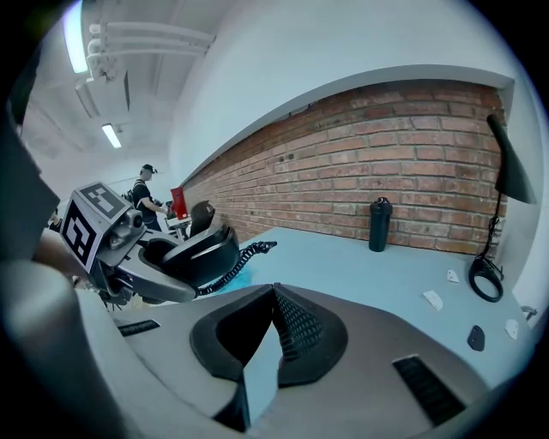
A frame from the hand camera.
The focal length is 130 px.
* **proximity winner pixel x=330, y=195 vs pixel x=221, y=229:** pixel x=221, y=229
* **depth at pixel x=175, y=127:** 189.5 centimetres
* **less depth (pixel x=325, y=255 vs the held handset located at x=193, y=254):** the held handset located at x=193, y=254
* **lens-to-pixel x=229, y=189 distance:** 122.9 centimetres
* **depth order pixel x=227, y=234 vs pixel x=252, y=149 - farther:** pixel x=252, y=149
